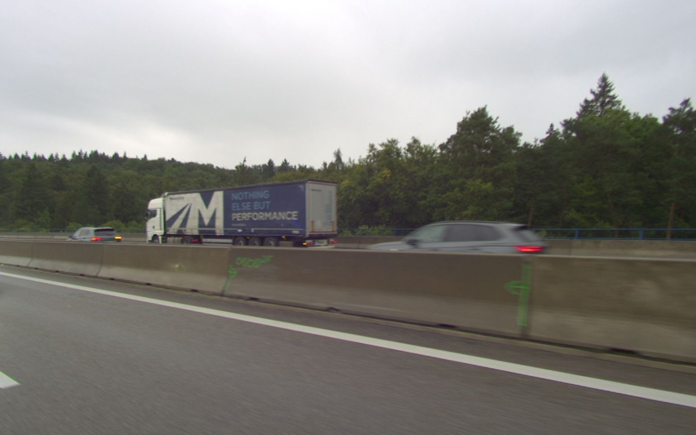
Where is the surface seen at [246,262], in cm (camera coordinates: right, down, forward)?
(-207, 90, 901)

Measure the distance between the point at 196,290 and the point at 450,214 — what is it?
2974cm

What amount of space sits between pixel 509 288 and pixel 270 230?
2019cm

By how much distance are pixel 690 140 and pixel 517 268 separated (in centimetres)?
4046

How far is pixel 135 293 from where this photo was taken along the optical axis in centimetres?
1076

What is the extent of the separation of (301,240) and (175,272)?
13.5m

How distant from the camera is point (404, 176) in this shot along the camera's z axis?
141ft

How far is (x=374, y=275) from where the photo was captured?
7071mm

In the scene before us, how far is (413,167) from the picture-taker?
154 ft

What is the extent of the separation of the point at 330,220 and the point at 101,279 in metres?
12.1

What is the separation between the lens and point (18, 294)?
10494 millimetres

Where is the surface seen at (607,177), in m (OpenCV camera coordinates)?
(21.48, -3.23, 39.49)

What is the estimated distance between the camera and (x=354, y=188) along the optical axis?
897 inches

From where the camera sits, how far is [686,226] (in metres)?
42.6

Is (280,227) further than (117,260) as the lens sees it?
Yes

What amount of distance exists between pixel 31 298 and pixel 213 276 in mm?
4438

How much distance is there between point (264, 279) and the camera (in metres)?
8.60

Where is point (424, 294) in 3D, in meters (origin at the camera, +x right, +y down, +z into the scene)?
(1.08, 1.07, 6.53)

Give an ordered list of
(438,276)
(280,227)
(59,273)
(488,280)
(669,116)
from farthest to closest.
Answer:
(669,116)
(280,227)
(59,273)
(438,276)
(488,280)

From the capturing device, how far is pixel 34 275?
15.1m

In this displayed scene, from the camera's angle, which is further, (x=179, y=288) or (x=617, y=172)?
(x=617, y=172)

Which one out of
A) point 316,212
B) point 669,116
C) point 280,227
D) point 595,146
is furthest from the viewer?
point 669,116

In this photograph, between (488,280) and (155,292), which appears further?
(155,292)
